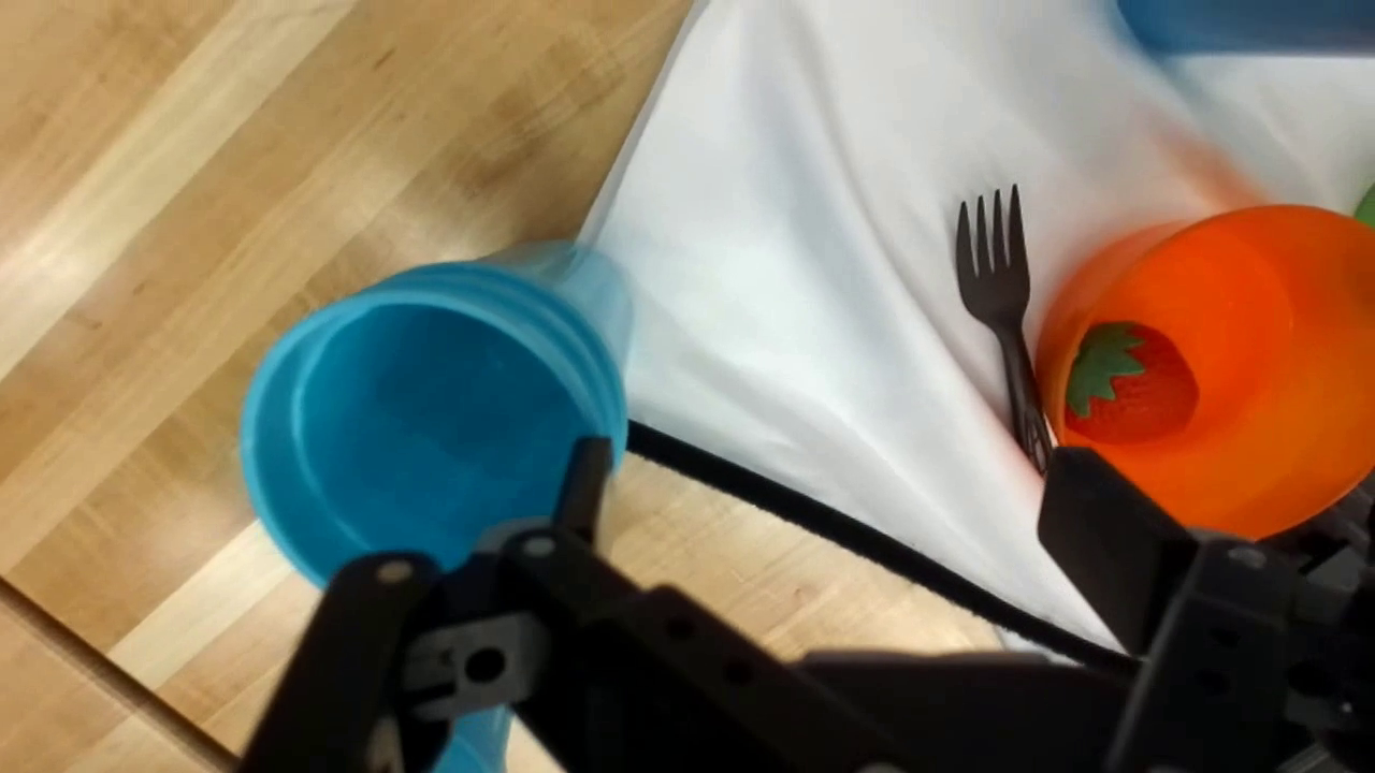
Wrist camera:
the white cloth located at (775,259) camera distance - 29.0 centimeters.
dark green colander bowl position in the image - Not in frame.
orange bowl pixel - (1277,354)
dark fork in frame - Yes.
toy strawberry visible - Yes.
